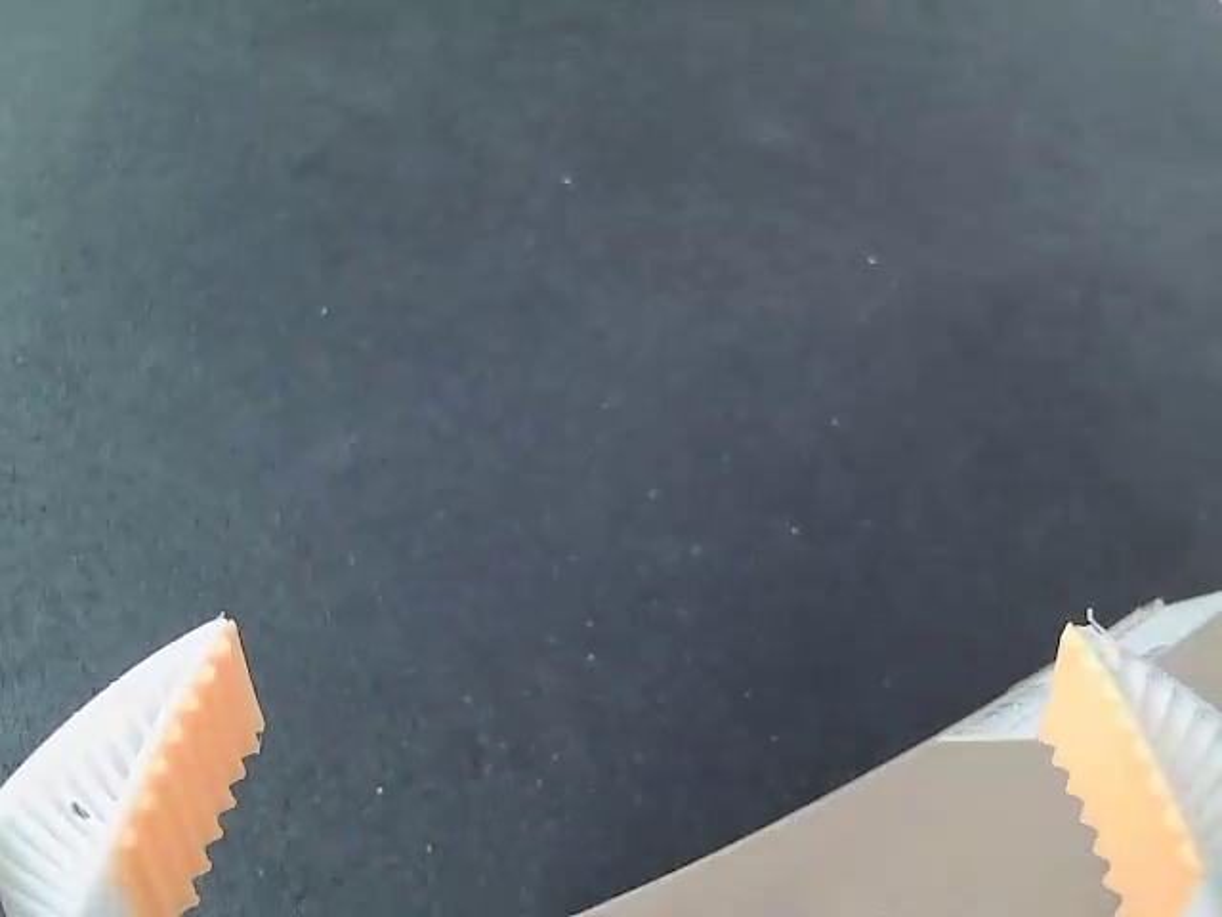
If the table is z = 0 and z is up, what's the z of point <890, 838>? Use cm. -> 8.5 centimeters
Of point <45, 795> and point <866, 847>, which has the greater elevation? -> Point <45, 795>
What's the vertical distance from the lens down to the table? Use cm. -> 30.4 centimeters
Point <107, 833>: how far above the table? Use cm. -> 20.6 centimeters
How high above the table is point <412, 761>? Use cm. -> 0.0 centimeters
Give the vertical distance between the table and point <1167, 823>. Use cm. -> 21.6 centimeters
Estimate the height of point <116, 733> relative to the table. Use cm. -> 19.6 centimeters
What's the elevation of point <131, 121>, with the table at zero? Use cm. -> 0.0 centimeters
